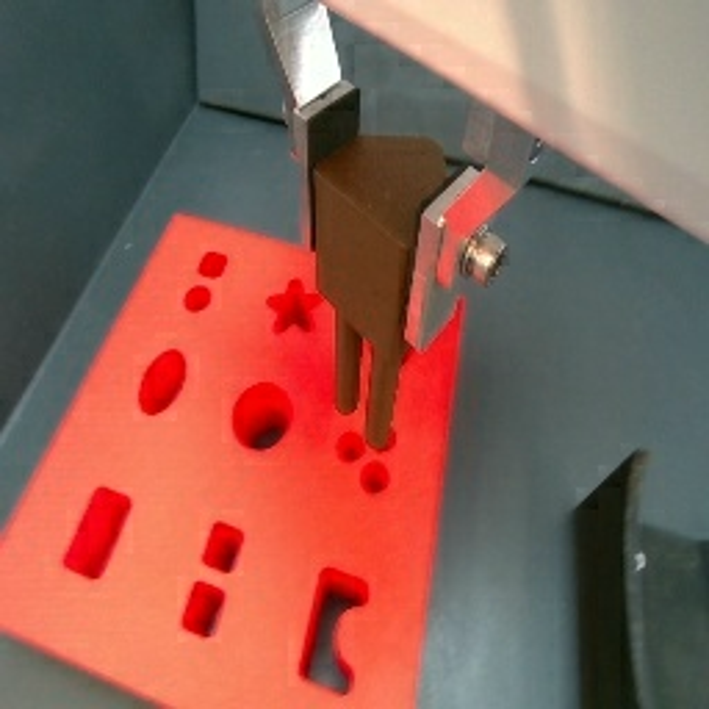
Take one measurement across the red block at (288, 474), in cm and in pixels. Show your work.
Physical span ~ 23.1 cm
Edges: (52, 446), (439, 493)
Apparent span = sqrt((439 - 52)**2 + (493 - 446)**2) = 390 px
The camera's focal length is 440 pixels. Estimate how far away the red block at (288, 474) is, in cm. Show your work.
Depth = focal length * physical span / apparent span = 440 * 23.1 / 390 = 26.1 cm
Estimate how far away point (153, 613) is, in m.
0.220
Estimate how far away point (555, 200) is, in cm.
42.5
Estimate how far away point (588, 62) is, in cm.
6.3
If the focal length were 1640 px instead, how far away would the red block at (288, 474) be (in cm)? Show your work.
Depth = focal length * physical span / apparent span = 1640 * 23.1 / 390 = 97.1 cm
